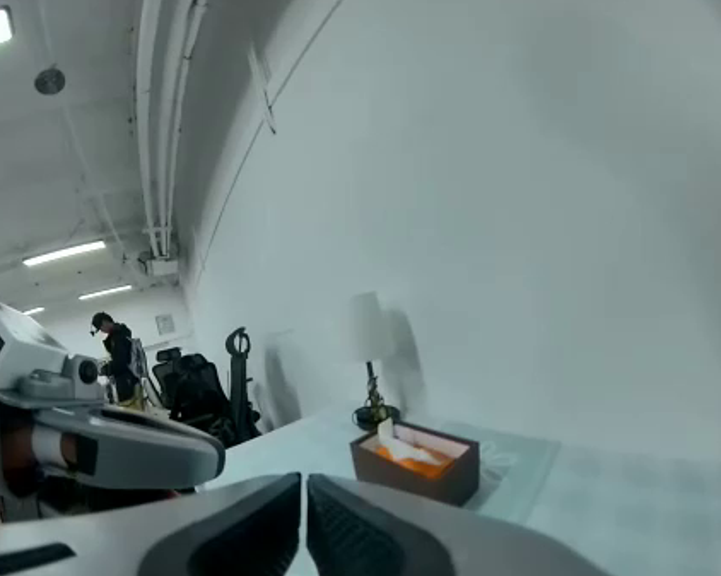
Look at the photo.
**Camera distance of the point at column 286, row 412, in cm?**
About 149.1 cm.

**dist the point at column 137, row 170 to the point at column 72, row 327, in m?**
The distance is about 3.413 m.

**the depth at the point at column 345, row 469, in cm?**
Depth: 48.5 cm.

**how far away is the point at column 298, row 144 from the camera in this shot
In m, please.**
Looks like 1.037 m.

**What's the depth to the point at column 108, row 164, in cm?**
199.4 cm, roughly.

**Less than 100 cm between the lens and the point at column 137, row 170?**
Nope.

